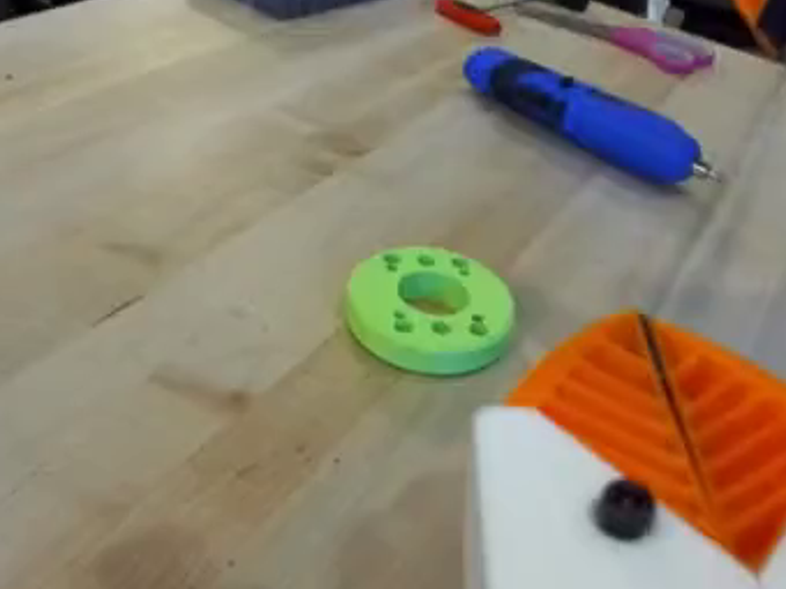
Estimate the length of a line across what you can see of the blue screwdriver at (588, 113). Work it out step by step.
Actual span ≈ 4.4 cm
Opposite edges: (573, 144), (600, 90)
Apparent span = √((600 - 573)² + (144 - 90)²) = 60 px
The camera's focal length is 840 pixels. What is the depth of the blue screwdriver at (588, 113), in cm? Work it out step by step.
Depth = focal length × actual span / apparent span = 840 × 4.4 / 60 = 61.6 cm
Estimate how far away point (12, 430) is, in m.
0.347
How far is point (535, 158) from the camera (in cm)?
63.0
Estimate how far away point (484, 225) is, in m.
0.542
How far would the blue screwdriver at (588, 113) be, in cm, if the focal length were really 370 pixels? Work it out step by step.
Depth = focal length × actual span / apparent span = 370 × 4.4 / 60 = 27.1 cm
